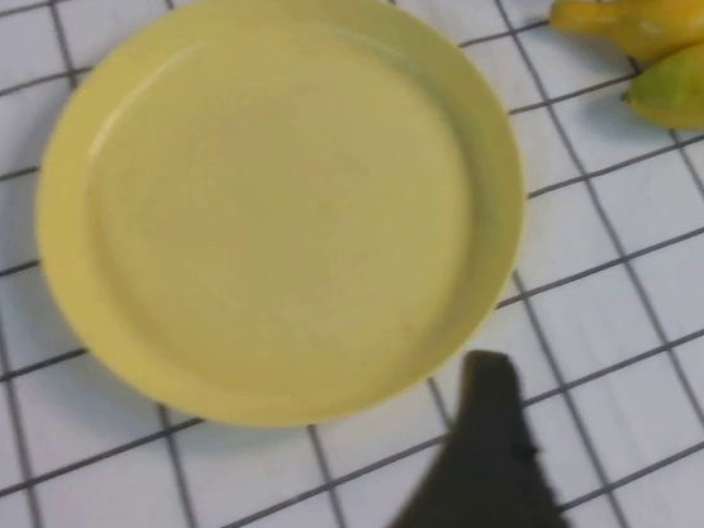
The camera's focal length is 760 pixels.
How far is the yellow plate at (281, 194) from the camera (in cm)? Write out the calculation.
True size ≈ 18.8 cm
Opposite edges: (48, 276), (511, 135)
Size in the image = √((511 - 48)² + (276 - 135)²) = 484 px
Distance from the camera = focal length · true size / size in the image = 760 · 18.8 / 484 = 29.5 cm
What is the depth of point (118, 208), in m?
0.310
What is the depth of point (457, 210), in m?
0.320
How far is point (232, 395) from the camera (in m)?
0.283
